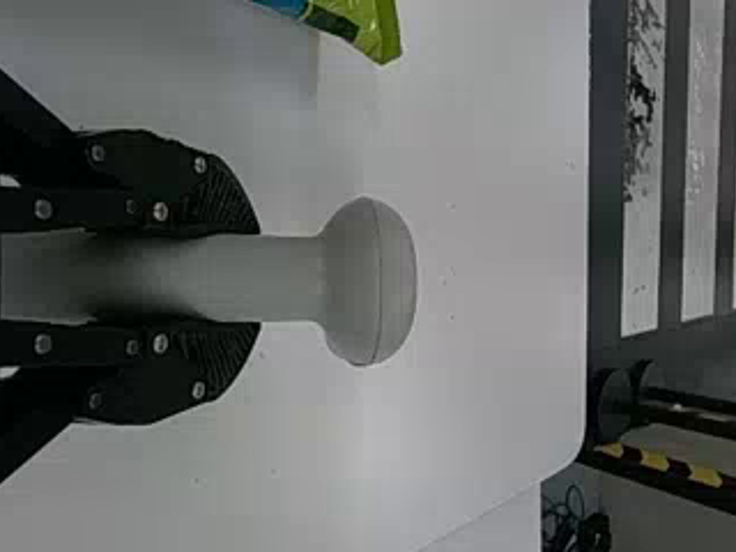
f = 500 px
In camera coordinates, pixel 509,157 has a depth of 17.1 inches.
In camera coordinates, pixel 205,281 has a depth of 7.6 inches.
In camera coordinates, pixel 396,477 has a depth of 14.6 inches.
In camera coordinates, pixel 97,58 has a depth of 9.7 inches.
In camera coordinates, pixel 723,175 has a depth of 115.9 inches.
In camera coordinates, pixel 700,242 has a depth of 108.1 inches.
